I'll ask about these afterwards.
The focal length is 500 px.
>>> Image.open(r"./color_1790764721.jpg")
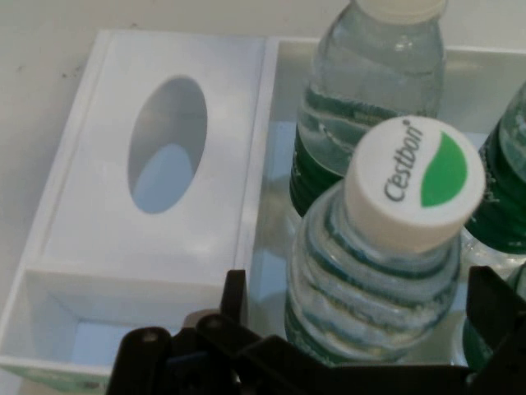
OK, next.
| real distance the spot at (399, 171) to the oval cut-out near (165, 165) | 239 millimetres |
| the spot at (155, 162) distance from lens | 334 millimetres |
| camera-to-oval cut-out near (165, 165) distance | 337 millimetres |
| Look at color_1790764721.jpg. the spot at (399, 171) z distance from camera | 120 millimetres |
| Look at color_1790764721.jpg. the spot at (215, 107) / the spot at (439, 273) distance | 163 millimetres |
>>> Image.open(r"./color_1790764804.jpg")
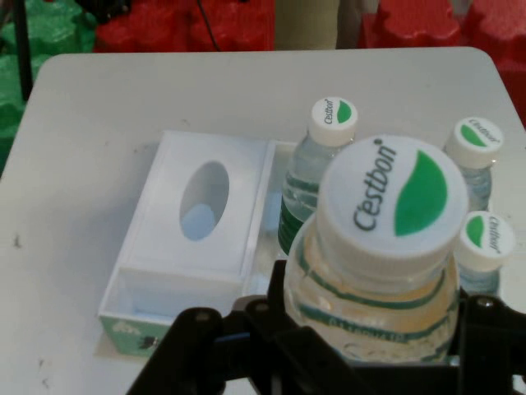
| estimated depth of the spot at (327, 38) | 1302 millimetres |
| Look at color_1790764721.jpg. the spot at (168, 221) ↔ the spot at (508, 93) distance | 222 millimetres |
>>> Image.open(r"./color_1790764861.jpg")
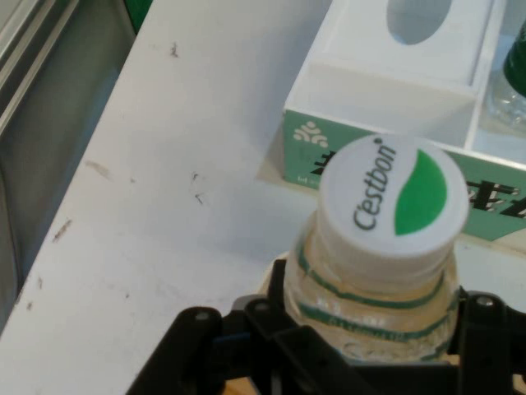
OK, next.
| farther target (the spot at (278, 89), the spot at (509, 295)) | the spot at (278, 89) |
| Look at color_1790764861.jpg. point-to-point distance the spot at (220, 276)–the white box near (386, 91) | 159 millimetres |
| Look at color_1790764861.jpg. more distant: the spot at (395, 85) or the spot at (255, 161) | the spot at (255, 161) |
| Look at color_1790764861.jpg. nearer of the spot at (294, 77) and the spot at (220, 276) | the spot at (220, 276) |
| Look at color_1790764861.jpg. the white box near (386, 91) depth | 307 millimetres |
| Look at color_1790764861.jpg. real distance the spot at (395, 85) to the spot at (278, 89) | 128 millimetres |
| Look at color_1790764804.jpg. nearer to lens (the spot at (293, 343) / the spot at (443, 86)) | the spot at (293, 343) |
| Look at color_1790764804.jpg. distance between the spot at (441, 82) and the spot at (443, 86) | 7 millimetres |
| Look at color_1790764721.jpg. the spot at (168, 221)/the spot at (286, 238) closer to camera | the spot at (168, 221) |
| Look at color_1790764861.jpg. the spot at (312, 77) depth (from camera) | 320 millimetres |
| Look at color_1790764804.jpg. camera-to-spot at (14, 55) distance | 761 millimetres |
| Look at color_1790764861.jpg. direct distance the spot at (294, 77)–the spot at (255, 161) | 89 millimetres |
